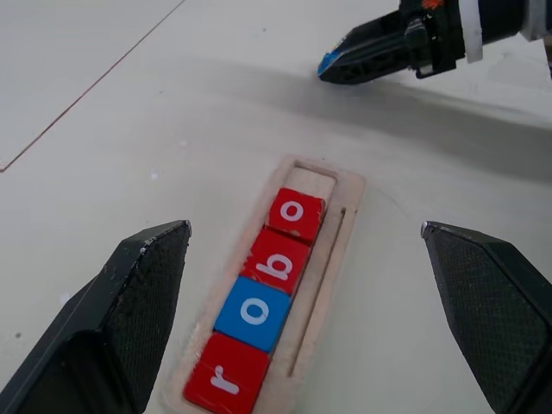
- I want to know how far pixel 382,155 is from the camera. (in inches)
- 9.8 in
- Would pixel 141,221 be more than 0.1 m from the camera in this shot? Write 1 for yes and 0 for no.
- 1
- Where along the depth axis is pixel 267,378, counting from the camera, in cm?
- 16.0 cm
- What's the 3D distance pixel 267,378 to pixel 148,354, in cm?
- 10.4 cm
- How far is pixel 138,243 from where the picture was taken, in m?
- 0.073 m
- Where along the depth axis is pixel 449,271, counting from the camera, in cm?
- 8.8 cm
